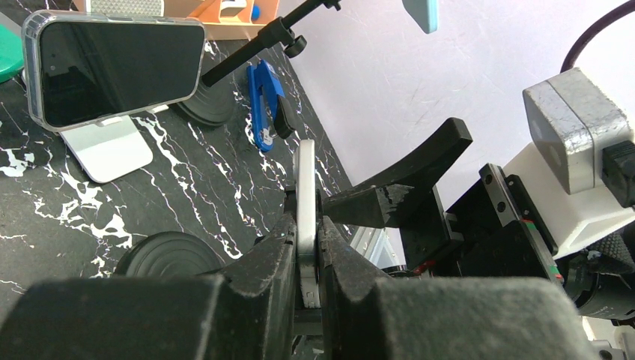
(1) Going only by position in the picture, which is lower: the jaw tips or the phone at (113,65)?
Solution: The jaw tips.
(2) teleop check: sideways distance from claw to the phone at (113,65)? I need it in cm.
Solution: Left: 13.9 centimetres.
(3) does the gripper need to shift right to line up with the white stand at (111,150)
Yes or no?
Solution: No.
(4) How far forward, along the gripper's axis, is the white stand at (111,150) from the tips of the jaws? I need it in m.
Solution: 0.131 metres.
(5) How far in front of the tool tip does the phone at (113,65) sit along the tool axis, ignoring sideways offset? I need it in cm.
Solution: 12.8 centimetres.
